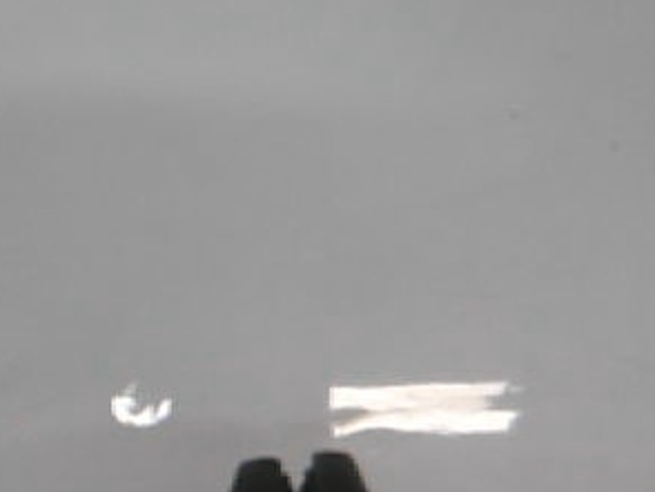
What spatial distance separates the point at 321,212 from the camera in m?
0.15

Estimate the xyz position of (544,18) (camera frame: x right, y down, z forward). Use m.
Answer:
(0.031, -0.033, 0.159)

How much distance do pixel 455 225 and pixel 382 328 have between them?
1.8 centimetres

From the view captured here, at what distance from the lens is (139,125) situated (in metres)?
0.15

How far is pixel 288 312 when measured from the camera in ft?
0.49

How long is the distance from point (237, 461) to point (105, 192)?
0.04 metres

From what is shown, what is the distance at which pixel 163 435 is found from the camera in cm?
14.8

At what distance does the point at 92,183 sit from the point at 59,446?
0.04 m

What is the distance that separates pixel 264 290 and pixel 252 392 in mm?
14

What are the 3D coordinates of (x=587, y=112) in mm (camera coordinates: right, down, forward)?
(37, -19, 157)

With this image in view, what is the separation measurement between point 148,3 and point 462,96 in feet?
0.15

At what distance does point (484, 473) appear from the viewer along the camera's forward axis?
14.9cm

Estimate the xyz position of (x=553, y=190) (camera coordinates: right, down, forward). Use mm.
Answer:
(32, -8, 155)

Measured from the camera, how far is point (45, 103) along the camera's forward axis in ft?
0.51

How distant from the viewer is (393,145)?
156 millimetres

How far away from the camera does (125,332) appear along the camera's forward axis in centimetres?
14.9

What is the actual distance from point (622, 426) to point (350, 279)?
0.04 metres

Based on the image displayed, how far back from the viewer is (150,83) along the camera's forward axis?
15.5 centimetres
